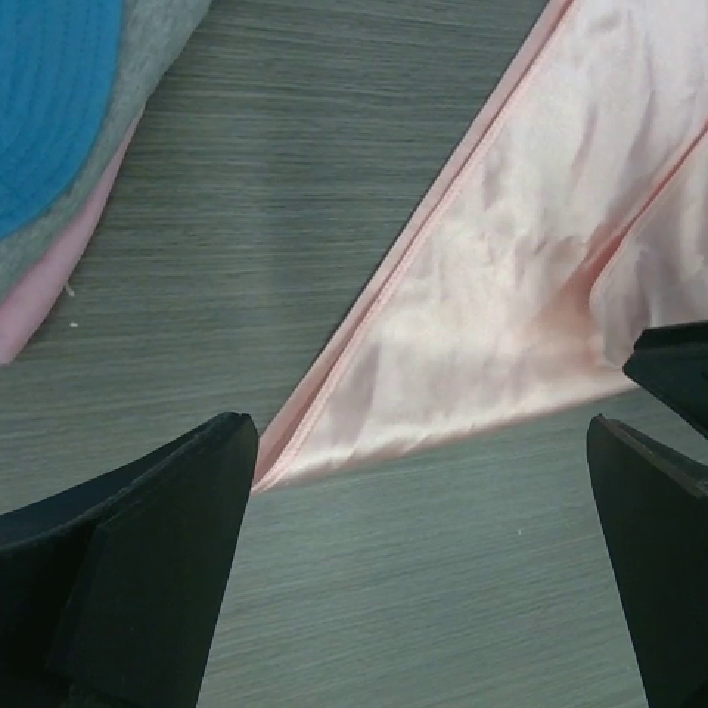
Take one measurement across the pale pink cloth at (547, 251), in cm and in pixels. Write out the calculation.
Real span ≈ 19.2 cm
Edge pixels: (500, 83), (590, 400)
Span in pixels = √((590 − 500)² + (400 − 83)²) = 330 px
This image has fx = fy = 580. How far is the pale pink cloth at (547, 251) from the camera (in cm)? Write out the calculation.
Distance from the camera = focal length × real span / span in pixels = 580 × 19.2 / 330 = 33.7 cm
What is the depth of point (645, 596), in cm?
11.2
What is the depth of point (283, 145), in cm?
28.2
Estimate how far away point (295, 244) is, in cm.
29.0
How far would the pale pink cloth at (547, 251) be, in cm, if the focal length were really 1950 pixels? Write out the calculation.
Distance from the camera = focal length × real span / span in pixels = 1950 × 19.2 / 330 = 113.5 cm
